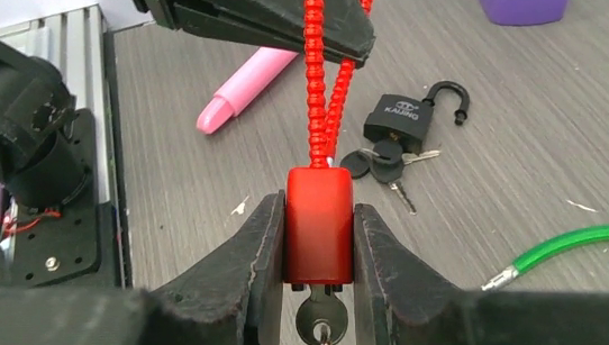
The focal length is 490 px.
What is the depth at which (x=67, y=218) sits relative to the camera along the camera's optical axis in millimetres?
443

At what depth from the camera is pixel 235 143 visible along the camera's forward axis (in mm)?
488

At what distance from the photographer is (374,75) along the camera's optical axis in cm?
52.2

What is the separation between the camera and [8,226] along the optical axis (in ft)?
1.496

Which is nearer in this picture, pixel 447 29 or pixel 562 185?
pixel 562 185

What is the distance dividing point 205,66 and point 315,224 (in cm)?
47.1

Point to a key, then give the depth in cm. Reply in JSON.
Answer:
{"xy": [320, 316], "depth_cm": 13.0}

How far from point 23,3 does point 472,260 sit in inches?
25.05

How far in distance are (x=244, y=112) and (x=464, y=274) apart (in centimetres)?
27.2

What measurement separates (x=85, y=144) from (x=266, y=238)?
1.451ft

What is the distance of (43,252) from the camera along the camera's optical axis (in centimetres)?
42.4

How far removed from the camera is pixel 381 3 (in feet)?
1.968

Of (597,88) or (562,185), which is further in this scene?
(597,88)

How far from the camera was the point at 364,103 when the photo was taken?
497 mm

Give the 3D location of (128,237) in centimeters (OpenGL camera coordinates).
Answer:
(-15.4, -5.7, -43.7)

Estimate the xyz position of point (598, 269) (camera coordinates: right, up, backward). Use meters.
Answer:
(0.227, -0.075, -0.363)

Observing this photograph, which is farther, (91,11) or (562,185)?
(91,11)

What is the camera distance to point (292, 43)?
188mm
